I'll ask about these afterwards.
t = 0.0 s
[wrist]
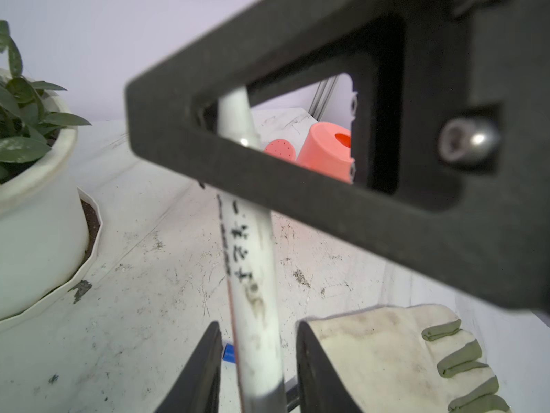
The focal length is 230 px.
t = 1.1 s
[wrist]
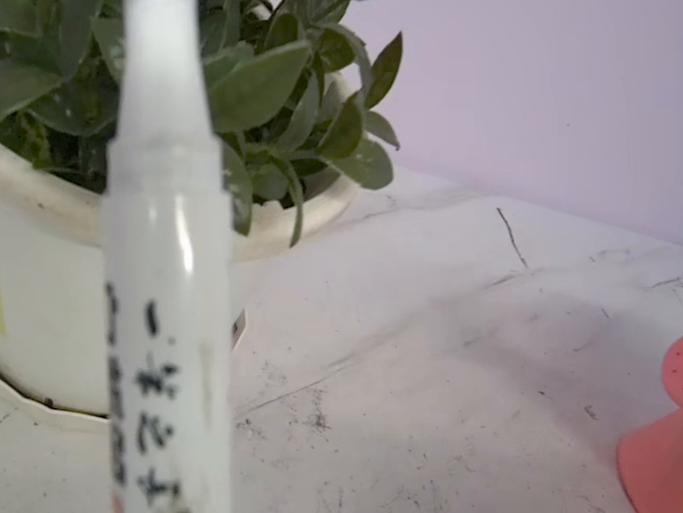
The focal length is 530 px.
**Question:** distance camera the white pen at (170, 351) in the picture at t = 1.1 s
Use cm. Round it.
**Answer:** 5

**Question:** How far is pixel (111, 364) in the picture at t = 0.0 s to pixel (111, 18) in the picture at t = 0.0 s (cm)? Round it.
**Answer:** 40

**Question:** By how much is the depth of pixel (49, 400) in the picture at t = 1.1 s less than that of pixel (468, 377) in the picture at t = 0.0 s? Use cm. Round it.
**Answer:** 9

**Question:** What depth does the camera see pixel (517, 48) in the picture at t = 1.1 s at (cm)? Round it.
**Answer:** 49

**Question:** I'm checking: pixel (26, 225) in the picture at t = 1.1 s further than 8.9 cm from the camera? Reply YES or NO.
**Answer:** YES

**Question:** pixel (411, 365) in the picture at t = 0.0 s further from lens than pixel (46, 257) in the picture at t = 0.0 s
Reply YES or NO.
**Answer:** YES

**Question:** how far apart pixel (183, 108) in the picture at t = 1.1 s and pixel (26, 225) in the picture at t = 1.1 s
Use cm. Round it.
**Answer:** 11

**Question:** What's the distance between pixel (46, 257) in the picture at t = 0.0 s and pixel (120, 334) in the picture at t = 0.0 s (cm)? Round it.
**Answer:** 9

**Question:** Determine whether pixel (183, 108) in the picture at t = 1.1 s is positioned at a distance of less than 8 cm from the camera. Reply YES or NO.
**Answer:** YES

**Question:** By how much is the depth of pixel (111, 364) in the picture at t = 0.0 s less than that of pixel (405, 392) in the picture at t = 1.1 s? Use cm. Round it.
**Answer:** 15

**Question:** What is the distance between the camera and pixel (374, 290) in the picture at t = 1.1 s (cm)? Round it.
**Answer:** 40

